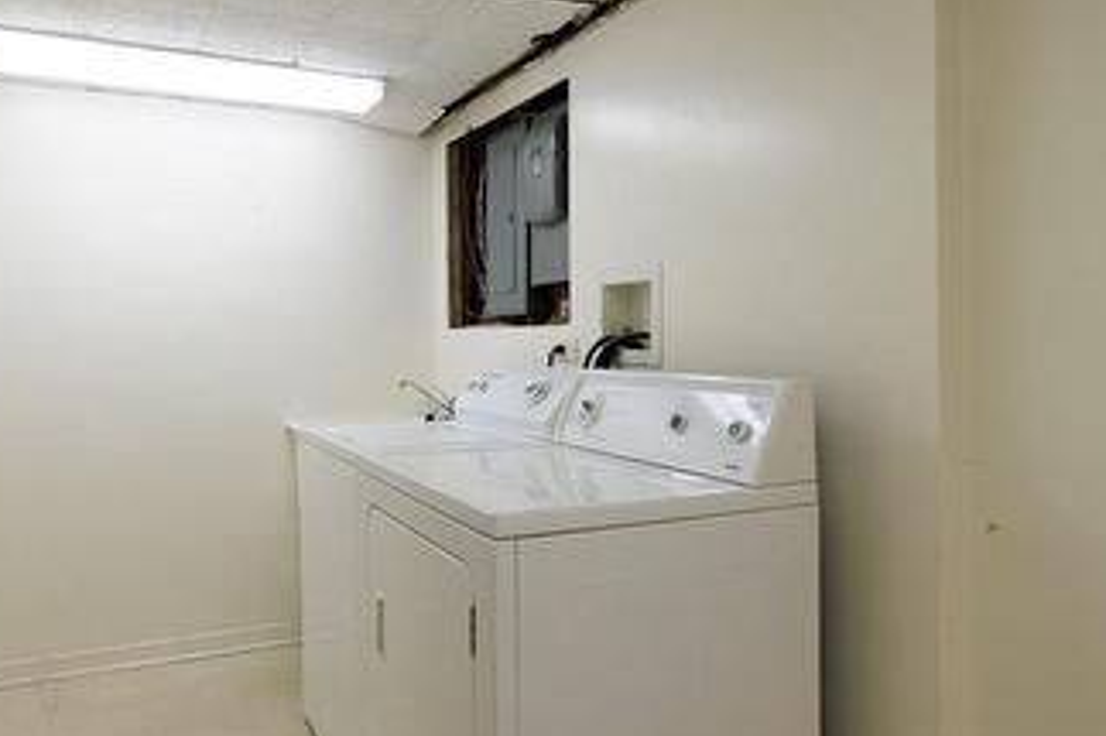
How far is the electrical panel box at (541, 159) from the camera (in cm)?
262.1
